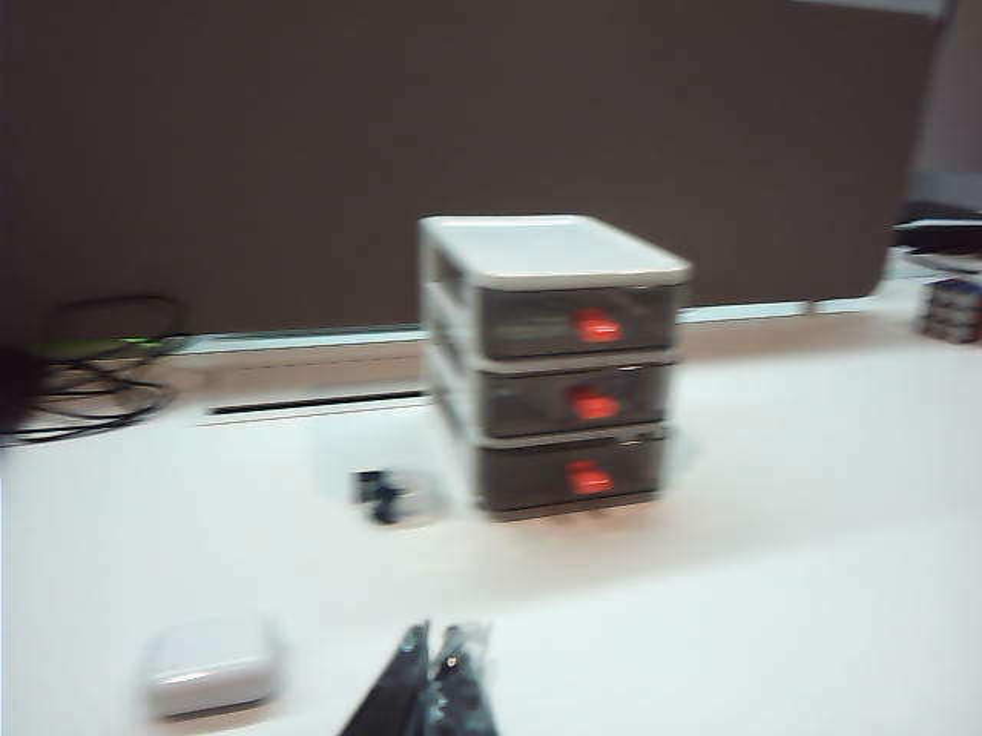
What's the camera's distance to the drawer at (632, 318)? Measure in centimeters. 40.9 cm
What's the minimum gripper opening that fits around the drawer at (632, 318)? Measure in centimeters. 3.8 cm
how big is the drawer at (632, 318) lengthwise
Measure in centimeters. 11.9 cm
